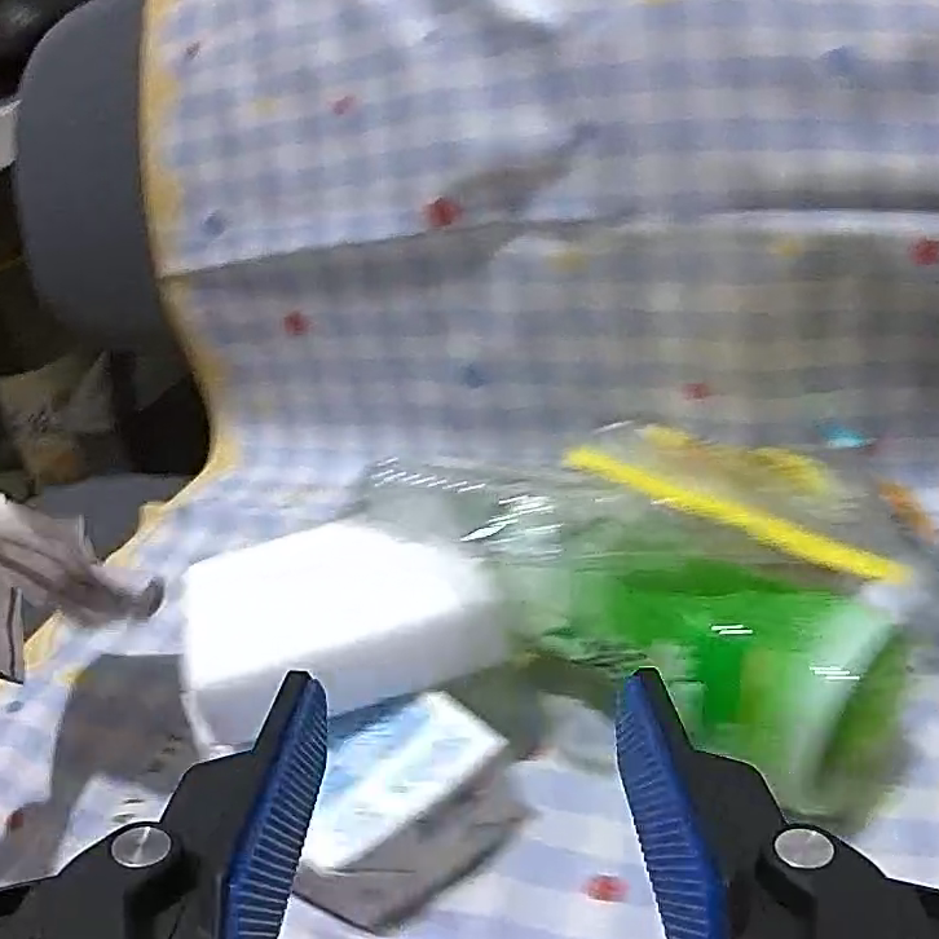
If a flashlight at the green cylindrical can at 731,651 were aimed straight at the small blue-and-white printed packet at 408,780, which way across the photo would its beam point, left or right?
Left
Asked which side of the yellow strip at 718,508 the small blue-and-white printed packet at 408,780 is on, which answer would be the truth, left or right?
Left
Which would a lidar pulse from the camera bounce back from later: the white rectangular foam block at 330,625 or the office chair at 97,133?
The office chair
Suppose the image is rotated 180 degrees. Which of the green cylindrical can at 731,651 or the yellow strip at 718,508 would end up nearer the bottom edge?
The yellow strip
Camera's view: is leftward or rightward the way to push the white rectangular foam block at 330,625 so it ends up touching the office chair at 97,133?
Leftward
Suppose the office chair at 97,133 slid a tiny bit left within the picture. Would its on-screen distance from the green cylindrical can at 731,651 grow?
Yes
